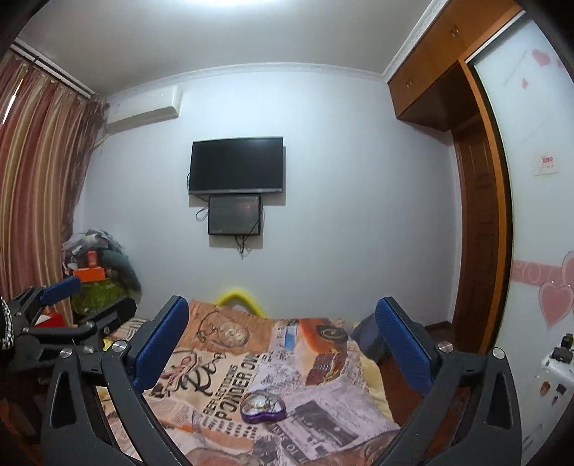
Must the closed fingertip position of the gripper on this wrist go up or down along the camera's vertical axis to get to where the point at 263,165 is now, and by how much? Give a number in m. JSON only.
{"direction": "up", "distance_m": 0.569}

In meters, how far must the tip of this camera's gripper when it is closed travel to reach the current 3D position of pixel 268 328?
0.950

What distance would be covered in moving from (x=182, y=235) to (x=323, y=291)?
121.2cm

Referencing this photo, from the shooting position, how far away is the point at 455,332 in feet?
4.996

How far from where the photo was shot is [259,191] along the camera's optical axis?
159.7 cm

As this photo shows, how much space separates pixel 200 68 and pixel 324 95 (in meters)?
1.221

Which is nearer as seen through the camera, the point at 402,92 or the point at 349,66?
the point at 402,92

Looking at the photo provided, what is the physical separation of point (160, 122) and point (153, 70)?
0.601m

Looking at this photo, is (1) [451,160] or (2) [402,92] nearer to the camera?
(2) [402,92]

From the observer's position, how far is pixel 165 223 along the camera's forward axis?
5.460 feet

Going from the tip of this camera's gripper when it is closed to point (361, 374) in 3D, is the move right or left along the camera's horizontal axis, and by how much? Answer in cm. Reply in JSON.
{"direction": "right", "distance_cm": 26.6}

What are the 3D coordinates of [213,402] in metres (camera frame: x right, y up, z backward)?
(-0.158, -0.397, -0.406)

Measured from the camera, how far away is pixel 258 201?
1595mm

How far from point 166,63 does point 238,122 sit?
1.006m

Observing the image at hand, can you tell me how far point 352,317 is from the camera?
1693 mm

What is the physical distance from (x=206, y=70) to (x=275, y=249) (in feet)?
6.003

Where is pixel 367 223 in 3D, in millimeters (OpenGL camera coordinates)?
(697, 112, -1675)

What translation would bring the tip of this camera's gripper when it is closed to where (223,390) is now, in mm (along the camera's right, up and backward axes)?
(-147, -361, -332)

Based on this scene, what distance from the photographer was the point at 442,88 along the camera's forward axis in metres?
0.996

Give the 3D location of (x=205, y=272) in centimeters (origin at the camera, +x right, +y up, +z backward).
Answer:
(-58.7, -28.1, -167.5)

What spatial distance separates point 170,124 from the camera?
164.6 cm

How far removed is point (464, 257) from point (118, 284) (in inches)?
122.82

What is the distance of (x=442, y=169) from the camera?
1673 mm

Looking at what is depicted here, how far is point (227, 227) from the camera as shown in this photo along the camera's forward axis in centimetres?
159.2
